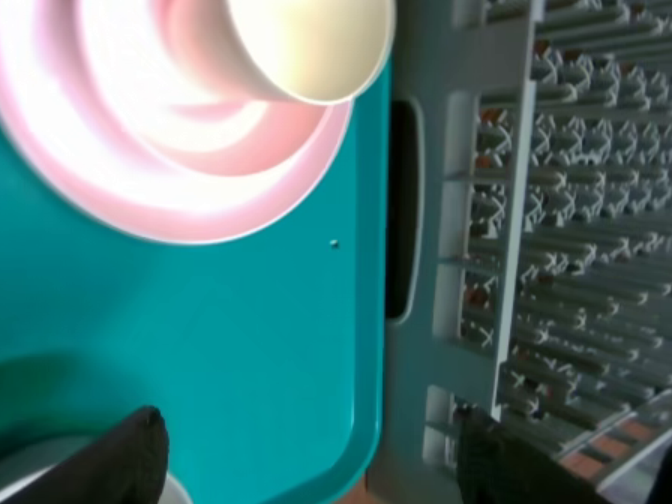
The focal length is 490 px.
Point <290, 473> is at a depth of 13.4 inches.
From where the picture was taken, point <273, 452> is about 12.9 inches away.
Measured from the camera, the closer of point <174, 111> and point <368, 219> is point <174, 111>.
